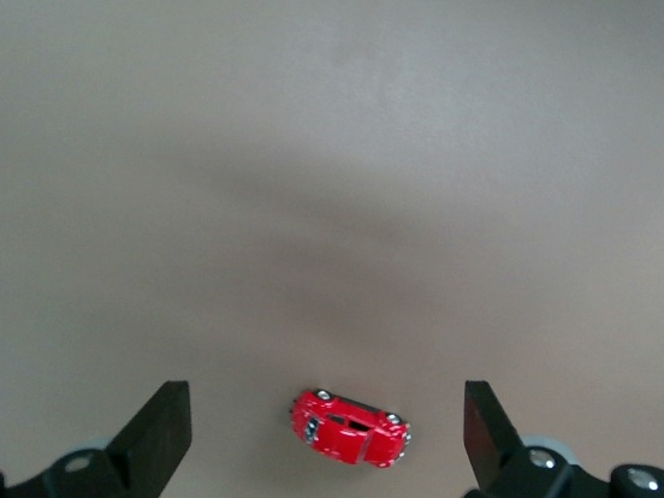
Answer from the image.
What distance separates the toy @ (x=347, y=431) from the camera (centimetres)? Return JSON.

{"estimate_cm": 40.0}

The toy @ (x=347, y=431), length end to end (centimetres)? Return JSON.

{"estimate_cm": 10.7}

